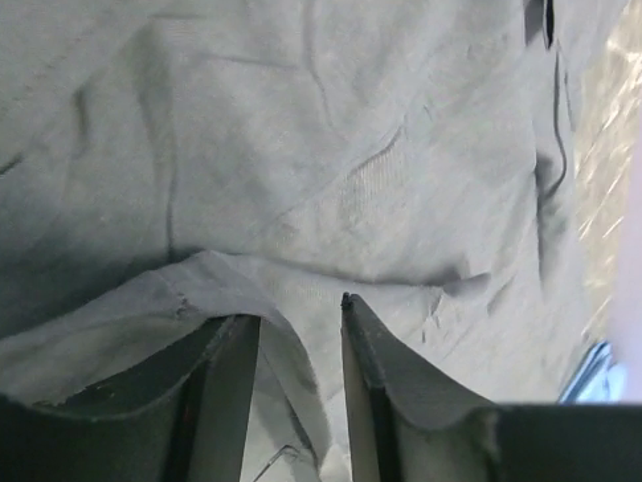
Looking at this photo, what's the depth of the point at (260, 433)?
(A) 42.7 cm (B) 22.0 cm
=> (B)
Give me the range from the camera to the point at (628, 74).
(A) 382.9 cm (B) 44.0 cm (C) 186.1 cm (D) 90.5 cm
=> (B)
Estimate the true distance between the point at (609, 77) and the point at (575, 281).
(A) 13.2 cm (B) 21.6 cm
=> (B)
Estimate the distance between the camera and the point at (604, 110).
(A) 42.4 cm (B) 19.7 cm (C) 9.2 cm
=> (A)
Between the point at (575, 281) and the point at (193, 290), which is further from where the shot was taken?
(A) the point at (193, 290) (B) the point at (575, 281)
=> (B)
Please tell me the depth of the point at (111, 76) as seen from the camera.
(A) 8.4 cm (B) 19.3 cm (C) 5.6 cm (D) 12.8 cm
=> (D)
